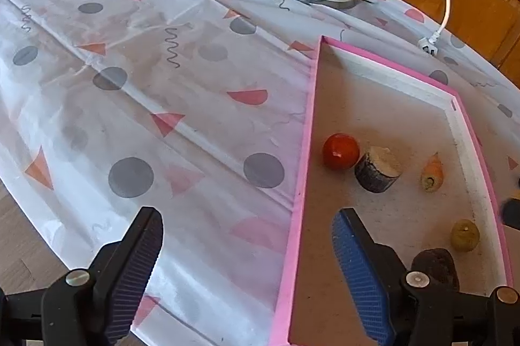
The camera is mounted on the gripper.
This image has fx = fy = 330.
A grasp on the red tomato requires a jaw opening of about 3 cm.
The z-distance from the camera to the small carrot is 24 cm.
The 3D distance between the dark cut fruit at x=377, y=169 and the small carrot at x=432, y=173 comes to 6 cm.
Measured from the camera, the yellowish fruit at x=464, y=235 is 21 cm away.
